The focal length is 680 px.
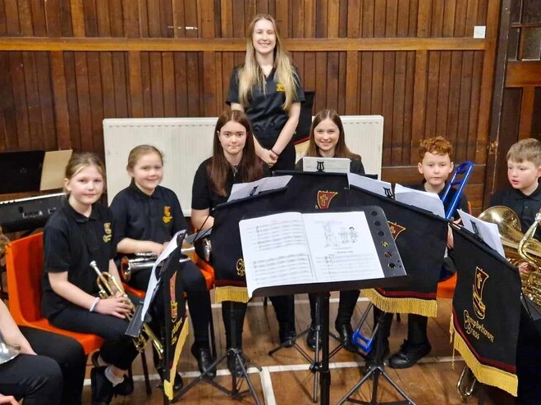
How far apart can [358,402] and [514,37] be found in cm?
432

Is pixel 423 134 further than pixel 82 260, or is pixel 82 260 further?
pixel 423 134

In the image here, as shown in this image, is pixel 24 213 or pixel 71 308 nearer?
pixel 71 308

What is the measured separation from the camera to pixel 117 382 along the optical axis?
321 centimetres

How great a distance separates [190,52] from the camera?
18.7 feet

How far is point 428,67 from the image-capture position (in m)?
5.98

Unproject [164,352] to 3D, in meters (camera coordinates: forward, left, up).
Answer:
(2.40, 0.38, -0.54)

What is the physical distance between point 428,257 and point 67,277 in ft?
5.26

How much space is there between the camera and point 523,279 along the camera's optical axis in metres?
3.06

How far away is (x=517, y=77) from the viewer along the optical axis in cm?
642

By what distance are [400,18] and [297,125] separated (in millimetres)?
1806

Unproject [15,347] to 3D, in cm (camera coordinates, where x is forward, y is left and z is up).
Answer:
(260, 99, -56)

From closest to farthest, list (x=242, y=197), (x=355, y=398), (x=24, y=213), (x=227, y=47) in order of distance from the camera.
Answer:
(x=242, y=197) < (x=355, y=398) < (x=24, y=213) < (x=227, y=47)

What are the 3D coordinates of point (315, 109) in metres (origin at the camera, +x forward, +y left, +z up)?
(6.05, -0.40, 0.82)

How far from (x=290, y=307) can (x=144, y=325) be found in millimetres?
1422

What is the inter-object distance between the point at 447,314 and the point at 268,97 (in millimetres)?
1846

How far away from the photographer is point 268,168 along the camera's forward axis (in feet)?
13.2

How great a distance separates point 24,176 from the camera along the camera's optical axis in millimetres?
4217

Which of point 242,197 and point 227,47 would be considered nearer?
point 242,197

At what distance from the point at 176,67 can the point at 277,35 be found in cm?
144

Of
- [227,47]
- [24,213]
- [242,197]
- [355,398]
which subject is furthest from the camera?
[227,47]

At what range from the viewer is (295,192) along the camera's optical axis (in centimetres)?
290

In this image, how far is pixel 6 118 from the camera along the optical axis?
5612 mm
